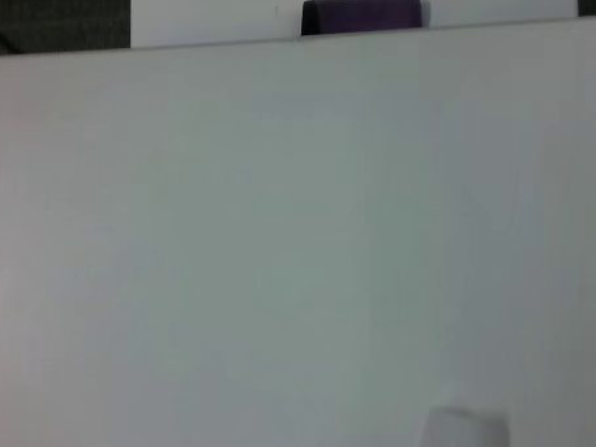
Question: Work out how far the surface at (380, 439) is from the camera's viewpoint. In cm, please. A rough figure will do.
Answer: 21 centimeters

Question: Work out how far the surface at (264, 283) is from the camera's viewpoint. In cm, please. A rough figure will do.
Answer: 22 centimeters

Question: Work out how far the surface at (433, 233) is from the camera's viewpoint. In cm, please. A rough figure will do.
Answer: 21 centimeters

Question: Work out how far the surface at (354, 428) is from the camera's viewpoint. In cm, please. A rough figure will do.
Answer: 21 centimeters

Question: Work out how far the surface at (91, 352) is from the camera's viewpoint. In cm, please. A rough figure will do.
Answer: 22 centimeters

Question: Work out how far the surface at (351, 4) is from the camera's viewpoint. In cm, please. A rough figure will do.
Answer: 77 centimeters

